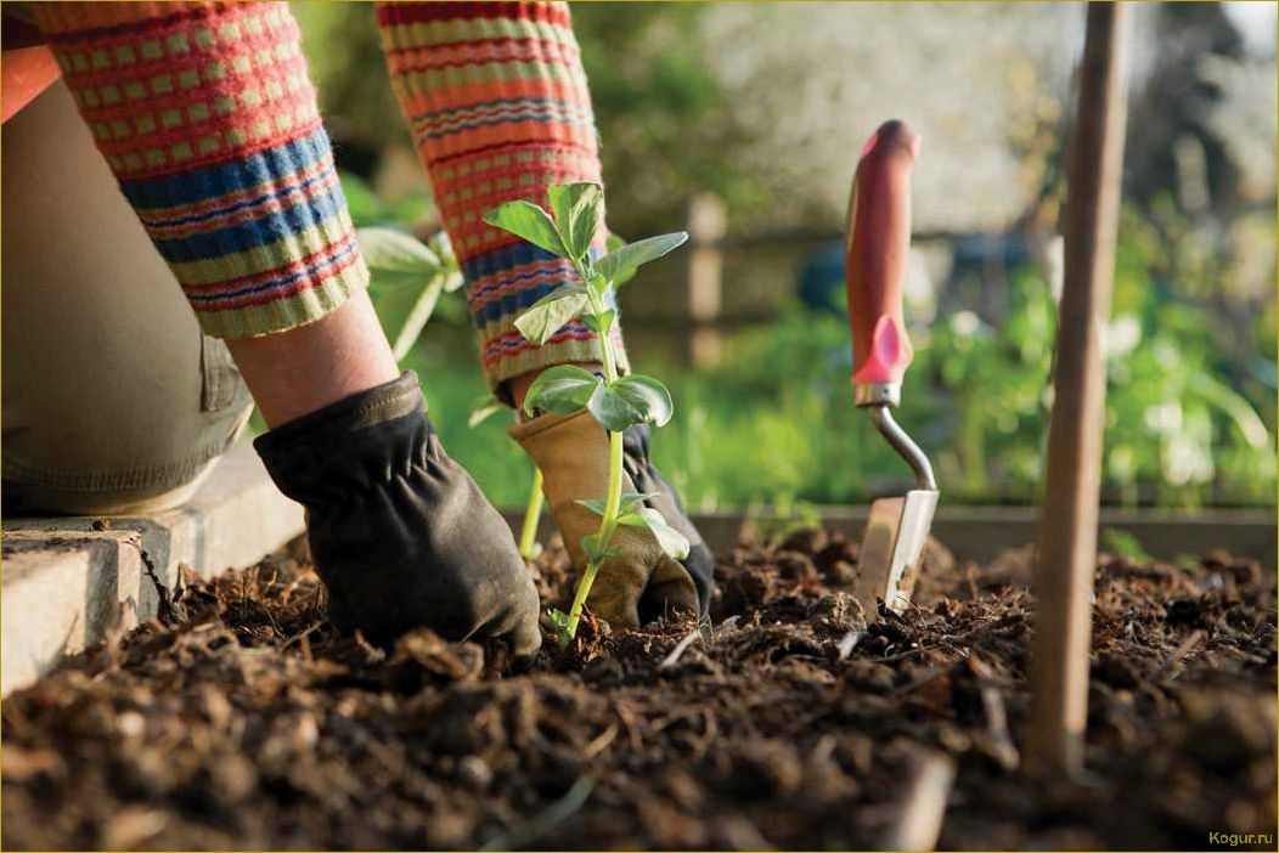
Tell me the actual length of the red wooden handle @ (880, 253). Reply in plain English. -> Measured end to end, the red wooden handle @ (880, 253) is approximately 127 millimeters.
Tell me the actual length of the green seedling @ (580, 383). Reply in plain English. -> Measured end to end, the green seedling @ (580, 383) is approximately 197 millimeters.
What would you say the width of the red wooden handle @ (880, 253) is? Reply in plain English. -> The physical width of the red wooden handle @ (880, 253) comes out to 30 millimeters.
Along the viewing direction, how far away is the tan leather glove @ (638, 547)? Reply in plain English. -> Seen from the camera, the tan leather glove @ (638, 547) lies at a depth of 904 millimeters.
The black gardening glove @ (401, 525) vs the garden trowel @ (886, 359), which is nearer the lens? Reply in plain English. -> Measured from the camera, the closer of the black gardening glove @ (401, 525) and the garden trowel @ (886, 359) is the black gardening glove.
